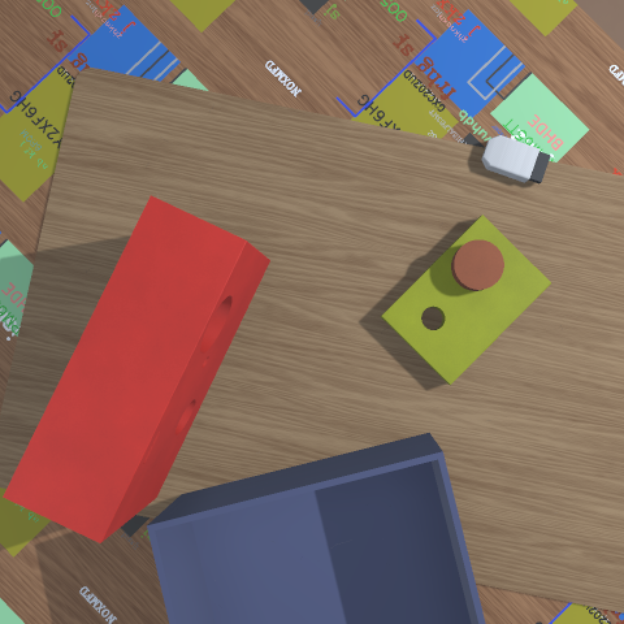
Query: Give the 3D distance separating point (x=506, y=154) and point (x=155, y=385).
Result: 0.29 m.
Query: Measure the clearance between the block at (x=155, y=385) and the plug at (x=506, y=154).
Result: 0.17 m.
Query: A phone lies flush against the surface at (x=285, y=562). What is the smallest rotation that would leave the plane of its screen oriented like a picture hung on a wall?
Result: 90 deg.
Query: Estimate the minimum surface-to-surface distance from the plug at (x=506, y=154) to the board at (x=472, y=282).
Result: 0.04 m.
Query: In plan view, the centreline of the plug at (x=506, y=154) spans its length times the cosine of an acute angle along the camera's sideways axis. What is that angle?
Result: 20 deg.
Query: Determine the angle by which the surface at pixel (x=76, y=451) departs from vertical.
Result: 90 deg.
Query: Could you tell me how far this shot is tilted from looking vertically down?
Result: 5 deg.
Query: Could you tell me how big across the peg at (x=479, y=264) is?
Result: 0.04 m.
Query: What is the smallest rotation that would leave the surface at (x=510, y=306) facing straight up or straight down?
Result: 0 deg.
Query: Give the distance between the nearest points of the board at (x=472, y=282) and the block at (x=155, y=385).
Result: 0.09 m.
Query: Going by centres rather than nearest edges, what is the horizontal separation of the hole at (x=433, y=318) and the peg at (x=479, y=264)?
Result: 0.05 m.
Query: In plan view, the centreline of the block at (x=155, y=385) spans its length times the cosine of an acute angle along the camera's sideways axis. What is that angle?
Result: 65 deg.
